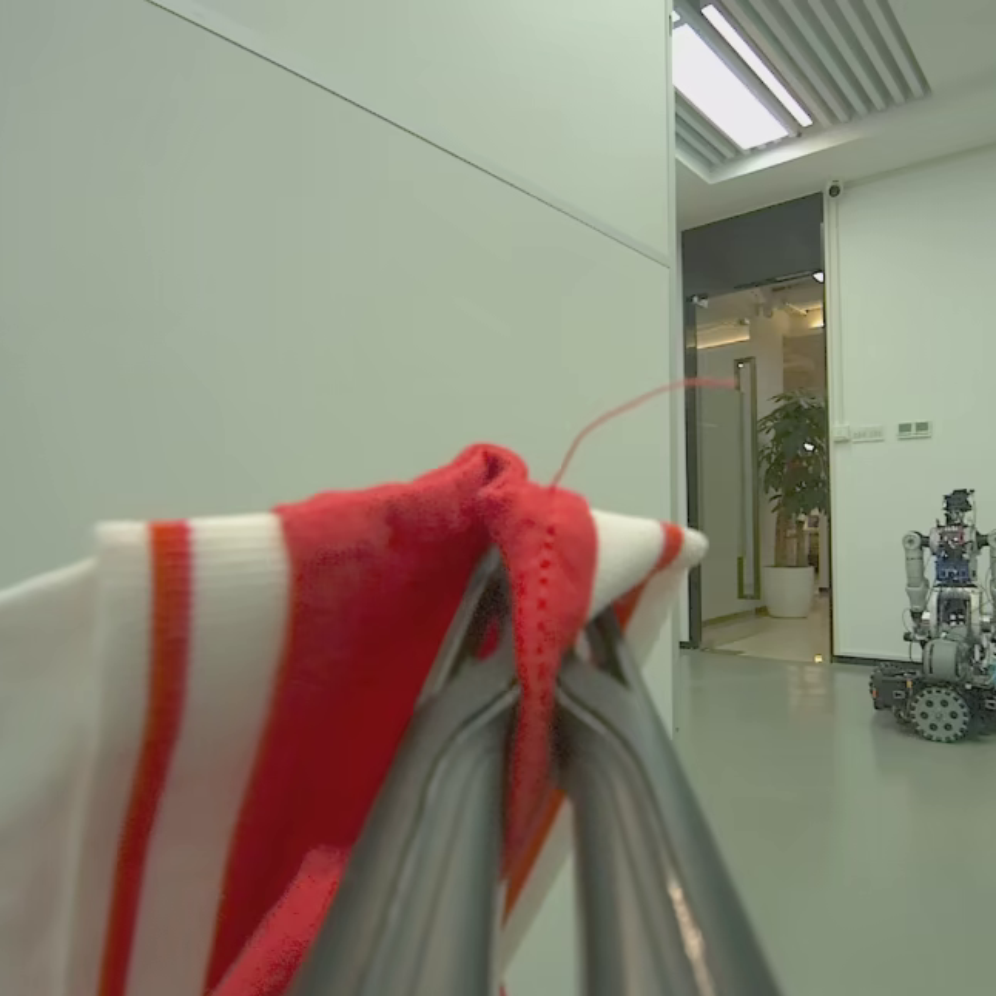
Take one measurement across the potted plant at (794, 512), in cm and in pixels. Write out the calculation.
Actual size ≈ 124.4 cm
Endpoints: (791, 392), (798, 617)
Size in pixels = √((798 − 791)² + (617 − 392)²) = 225 px
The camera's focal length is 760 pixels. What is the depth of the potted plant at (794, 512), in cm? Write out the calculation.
Depth = focal length × actual size / size in pixels = 760 × 124.4 / 225 = 420.2 cm
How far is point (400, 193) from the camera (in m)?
0.655
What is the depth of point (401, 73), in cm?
66.1
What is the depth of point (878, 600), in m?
3.420
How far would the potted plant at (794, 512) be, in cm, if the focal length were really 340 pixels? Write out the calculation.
Depth = focal length × actual size / size in pixels = 340 × 124.4 / 225 = 188.0 cm
